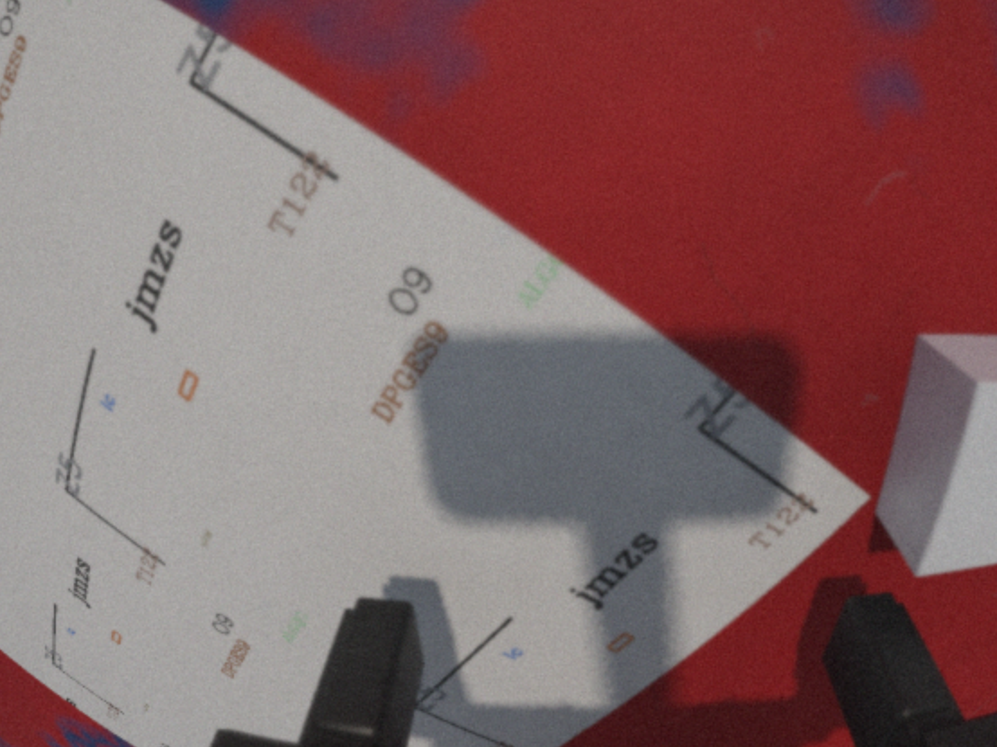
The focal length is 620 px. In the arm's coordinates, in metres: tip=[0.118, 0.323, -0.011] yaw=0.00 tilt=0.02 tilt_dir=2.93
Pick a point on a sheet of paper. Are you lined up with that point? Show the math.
Sheet of paper: at (287, 396)
Spot straight below the gripper: (629, 588)
Offset right in the image ~ -0.055 m
Offset up in the image ~ 0.036 m
Image right, in the arm's axes = (cos(yaw), sin(yaw)) = (cos(0.00), sin(0.00)) = (1.000, 0.000)
Image up, in the arm's axes = (-sin(yaw), cos(yaw)) = (0.000, 1.000)
Move = offset right * image right + offset up * image up = -0.055 * (1.000, 0.000) + 0.036 * (0.000, 1.000) = (-0.055, 0.036) m
Target = tip + move = (0.118, 0.323) + (-0.055, 0.036) = (0.063, 0.359) m
Length of the move = sqrt((-0.055)**2 + 0.036**2) = 0.066 m
Lined up (within 0.02 m)? 0.066 >= 0.02, so no
